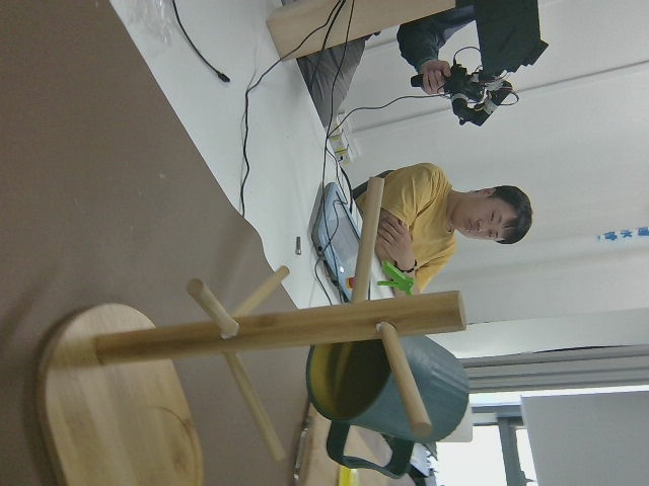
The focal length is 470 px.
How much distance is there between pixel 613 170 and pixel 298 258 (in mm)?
2229

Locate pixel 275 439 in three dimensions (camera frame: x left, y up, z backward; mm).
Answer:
(34, -134, -326)

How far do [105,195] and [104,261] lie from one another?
2.32 inches

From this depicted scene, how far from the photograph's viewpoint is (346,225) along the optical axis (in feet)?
4.114

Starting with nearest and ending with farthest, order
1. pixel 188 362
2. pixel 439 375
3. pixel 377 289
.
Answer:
pixel 439 375 < pixel 188 362 < pixel 377 289

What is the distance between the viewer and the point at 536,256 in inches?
105.78

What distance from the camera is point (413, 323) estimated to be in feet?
0.919

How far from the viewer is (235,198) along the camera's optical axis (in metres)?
0.800

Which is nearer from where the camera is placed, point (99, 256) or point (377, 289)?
point (99, 256)

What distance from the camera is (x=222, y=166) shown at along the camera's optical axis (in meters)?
0.775

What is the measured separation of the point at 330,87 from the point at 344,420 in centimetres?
117.7

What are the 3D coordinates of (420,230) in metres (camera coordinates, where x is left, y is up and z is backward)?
(-0.337, 0.055, -1.671)

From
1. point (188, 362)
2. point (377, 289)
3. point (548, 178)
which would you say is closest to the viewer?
point (188, 362)

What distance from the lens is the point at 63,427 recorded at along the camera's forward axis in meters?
0.333

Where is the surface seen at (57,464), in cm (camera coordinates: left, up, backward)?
(18.6, -15.2, -32.6)

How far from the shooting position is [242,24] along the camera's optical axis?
928 millimetres

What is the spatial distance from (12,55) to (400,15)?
82.3cm

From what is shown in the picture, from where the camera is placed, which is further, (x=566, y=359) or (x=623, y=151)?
(x=623, y=151)

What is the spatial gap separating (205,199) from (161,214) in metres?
0.083

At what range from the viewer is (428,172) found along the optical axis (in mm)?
1621

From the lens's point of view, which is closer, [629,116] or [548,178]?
[629,116]

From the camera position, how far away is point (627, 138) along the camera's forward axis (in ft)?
7.879

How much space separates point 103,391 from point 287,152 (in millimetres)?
746
